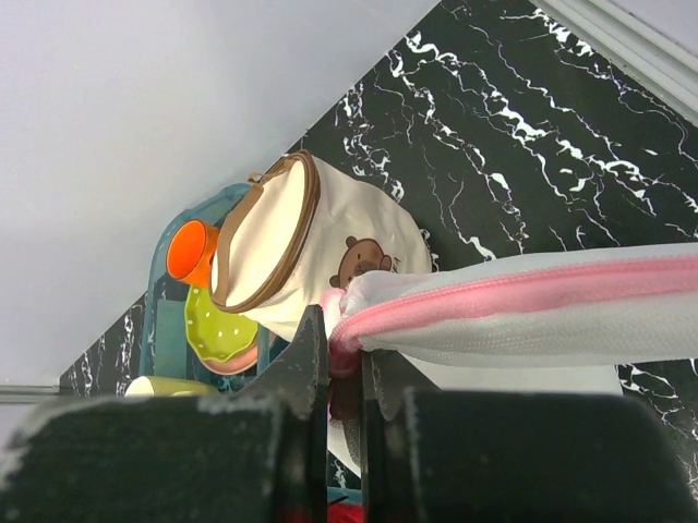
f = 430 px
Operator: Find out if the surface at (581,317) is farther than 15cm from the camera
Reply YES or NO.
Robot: NO.
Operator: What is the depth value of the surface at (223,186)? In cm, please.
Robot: Estimated at 68.8cm.
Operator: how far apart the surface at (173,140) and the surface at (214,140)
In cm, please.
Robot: Best guess: 5.5cm.
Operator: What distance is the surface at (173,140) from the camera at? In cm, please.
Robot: The depth is 59.2cm.
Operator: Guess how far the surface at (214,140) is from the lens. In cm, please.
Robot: Estimated at 61.5cm.
